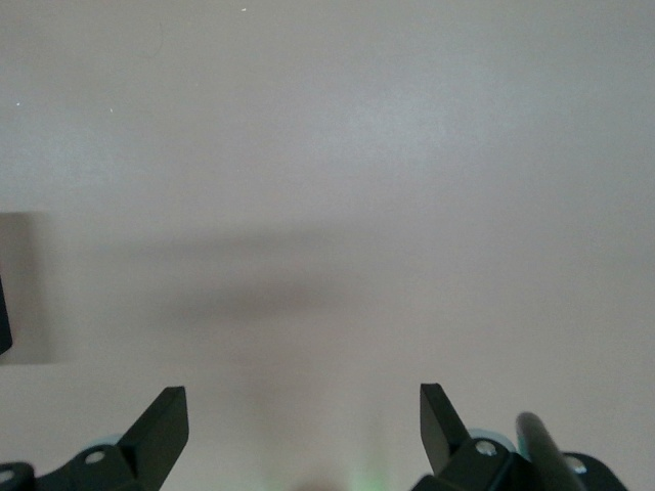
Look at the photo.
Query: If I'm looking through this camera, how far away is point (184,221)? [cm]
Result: 59.9
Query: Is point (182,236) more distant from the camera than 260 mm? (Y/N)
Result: Y
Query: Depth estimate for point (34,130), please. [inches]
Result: 22.8
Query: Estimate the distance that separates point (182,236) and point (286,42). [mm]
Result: 320
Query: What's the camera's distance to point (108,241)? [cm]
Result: 60.8
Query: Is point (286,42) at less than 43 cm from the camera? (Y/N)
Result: N
